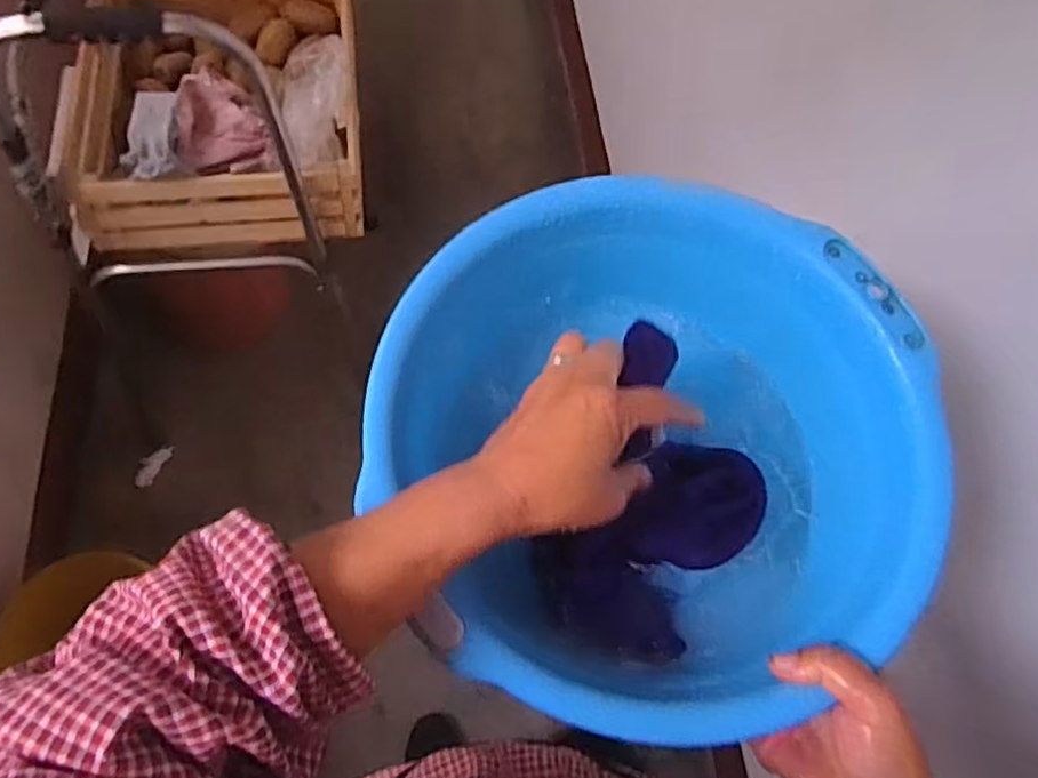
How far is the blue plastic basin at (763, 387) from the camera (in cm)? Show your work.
Edge pixels: (358, 465), (955, 465)
True span ≈ 37.2 cm
Span in pixels = 955 - 358 = 597 px
Focal length ≈ 720 px
Depth = focal length · true span / span in pixels = 720 · 37.2 / 597 = 44.9 cm
